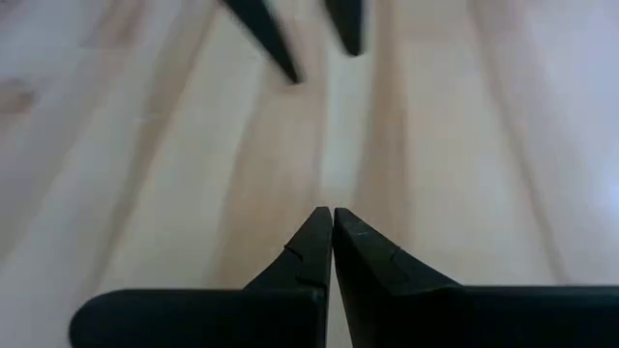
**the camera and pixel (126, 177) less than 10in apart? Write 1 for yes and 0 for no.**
1

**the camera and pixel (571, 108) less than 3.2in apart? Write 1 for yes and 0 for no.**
0

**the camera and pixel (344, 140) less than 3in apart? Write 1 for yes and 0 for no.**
0

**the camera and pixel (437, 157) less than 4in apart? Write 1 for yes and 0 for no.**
0

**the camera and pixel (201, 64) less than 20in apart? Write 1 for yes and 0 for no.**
1

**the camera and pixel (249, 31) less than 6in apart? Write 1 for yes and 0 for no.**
1

